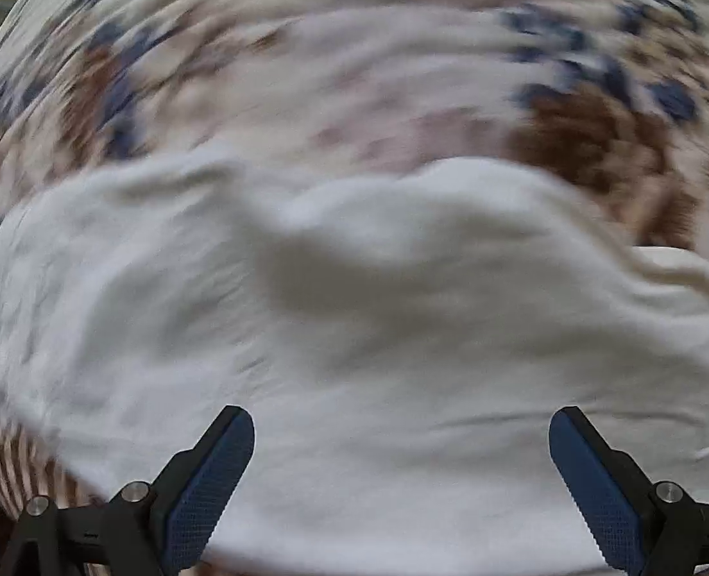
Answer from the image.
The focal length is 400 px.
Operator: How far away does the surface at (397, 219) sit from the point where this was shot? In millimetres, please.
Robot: 192 millimetres.
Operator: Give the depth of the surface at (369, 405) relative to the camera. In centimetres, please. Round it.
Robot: 18 centimetres.
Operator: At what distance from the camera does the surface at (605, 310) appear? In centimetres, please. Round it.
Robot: 17 centimetres.
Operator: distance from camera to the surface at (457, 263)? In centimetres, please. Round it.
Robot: 18 centimetres.
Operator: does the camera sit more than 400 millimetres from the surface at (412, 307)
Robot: Nope.
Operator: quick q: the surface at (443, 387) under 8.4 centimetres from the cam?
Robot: Nope.
